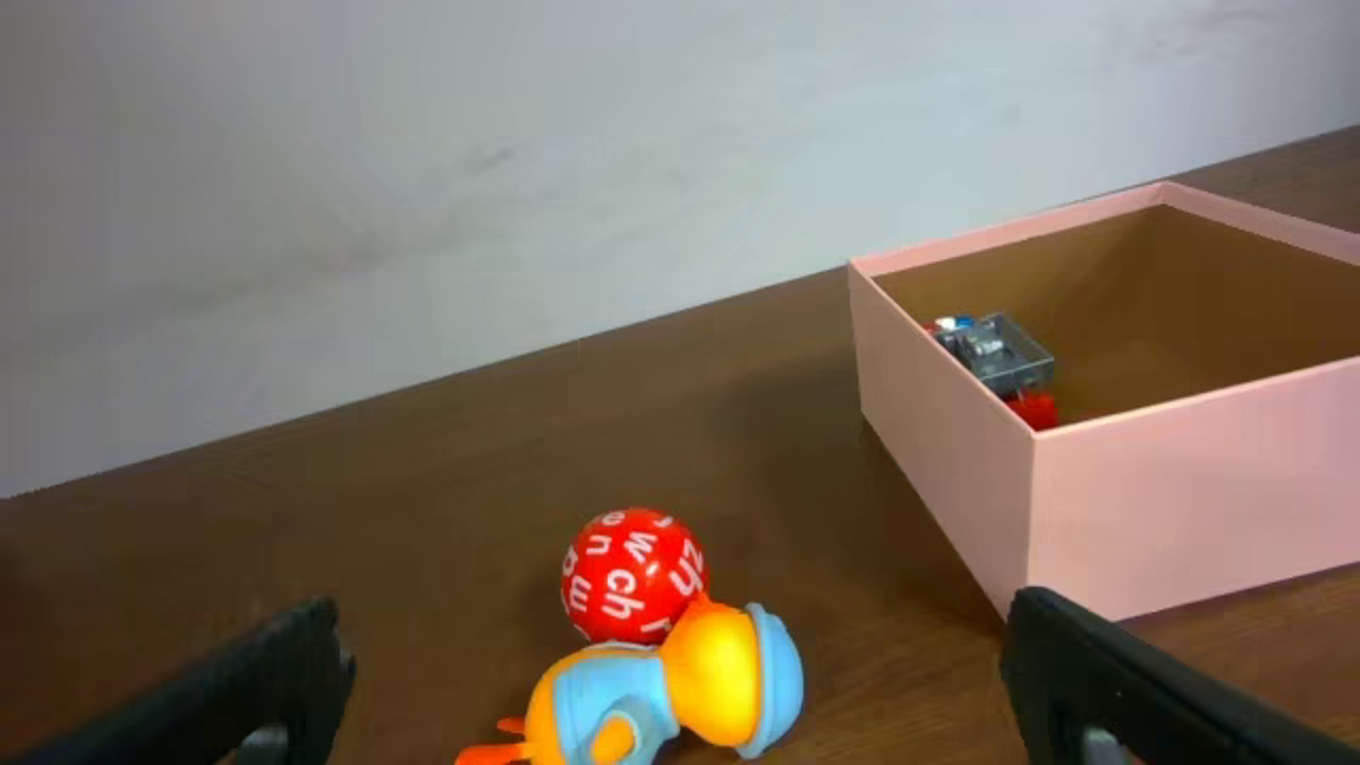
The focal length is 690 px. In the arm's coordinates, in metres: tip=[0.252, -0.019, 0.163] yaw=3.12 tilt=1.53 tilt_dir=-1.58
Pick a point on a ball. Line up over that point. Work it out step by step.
Ball: at (634, 574)
Spot straight below the gripper: below the picture
Offset right in the picture ≈ -0.047 m
Offset up in the picture ≈ 0.146 m
Picture right, in the arm's axes = (cos(yaw), sin(yaw)) = (cos(3.12), sin(3.12)) = (-1.000, 0.022)
Picture up, in the arm's axes = (-sin(yaw), cos(yaw)) = (-0.022, -1.000)
Move = offset right * picture right + offset up * picture up = -0.047 * (-1.000, 0.022) + 0.146 * (-0.022, -1.000) = (0.044, -0.147) m
Goal = tip + move = (0.252, -0.019) + (0.044, -0.147) = (0.296, -0.166) m
Length of the move = sqrt(0.044^2 + (-0.147)^2) = 0.153 m
Already lined up (within 0.02 m)? 0.153 >= 0.02, so no
